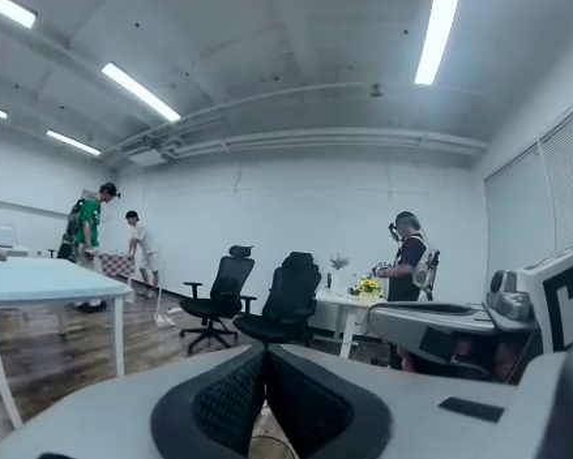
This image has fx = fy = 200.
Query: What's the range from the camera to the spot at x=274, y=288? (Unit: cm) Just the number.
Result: 195.0
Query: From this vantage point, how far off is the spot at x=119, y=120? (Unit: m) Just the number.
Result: 2.813
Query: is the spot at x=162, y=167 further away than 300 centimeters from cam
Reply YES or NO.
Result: YES.
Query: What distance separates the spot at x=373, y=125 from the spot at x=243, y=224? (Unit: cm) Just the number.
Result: 262.2
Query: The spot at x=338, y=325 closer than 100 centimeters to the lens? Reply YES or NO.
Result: NO.
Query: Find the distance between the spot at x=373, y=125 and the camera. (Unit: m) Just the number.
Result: 2.874
